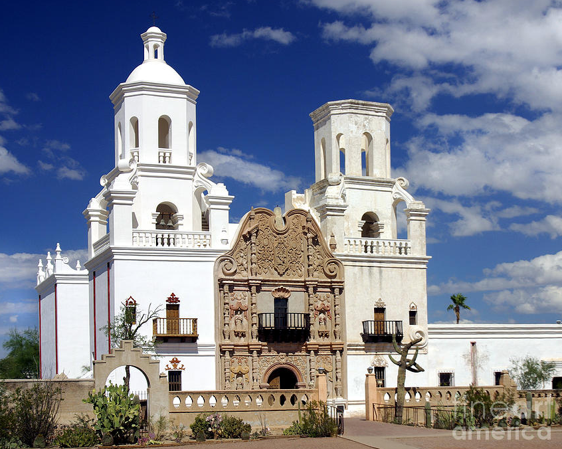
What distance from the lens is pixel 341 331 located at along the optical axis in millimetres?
40271

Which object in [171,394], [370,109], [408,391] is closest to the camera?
[171,394]

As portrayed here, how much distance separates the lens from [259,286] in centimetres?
3918

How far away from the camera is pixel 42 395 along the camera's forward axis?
29799mm

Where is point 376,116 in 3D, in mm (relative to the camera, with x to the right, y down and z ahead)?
(4860, -5466, 44307)

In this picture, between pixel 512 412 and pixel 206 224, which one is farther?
pixel 206 224

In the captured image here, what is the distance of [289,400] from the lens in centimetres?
3351

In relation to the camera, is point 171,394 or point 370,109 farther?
point 370,109

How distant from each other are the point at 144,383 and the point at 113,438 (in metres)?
6.70

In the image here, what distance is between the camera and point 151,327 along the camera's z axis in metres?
36.9

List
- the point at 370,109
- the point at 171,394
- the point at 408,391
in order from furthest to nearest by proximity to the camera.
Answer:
the point at 370,109
the point at 408,391
the point at 171,394

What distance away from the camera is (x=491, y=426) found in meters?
33.1

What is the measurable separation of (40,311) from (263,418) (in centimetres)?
2046

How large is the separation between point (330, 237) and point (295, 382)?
6893 mm

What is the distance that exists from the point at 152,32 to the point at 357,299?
16.7m

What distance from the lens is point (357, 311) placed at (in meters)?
40.9

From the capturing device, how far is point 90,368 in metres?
38.7

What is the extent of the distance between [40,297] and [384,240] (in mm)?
19898

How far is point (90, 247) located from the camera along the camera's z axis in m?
41.4

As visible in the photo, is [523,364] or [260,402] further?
[523,364]

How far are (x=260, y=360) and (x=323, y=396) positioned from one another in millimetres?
4726

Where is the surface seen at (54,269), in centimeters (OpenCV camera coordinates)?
(-1164, 231, 4493)

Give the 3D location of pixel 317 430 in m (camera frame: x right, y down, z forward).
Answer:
(1.28, 7.16, 30.48)
